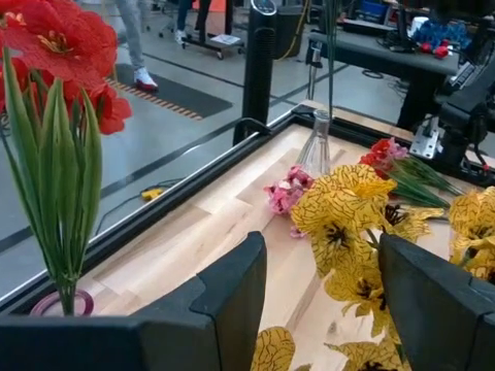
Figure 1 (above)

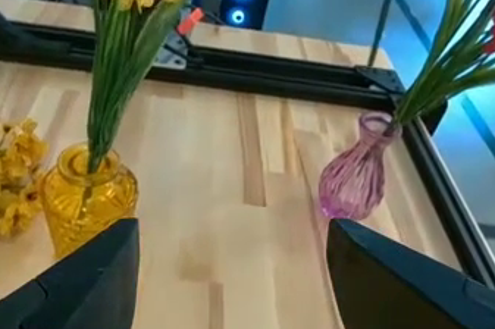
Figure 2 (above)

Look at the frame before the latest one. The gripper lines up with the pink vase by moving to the left.
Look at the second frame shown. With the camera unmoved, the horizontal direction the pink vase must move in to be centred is left.
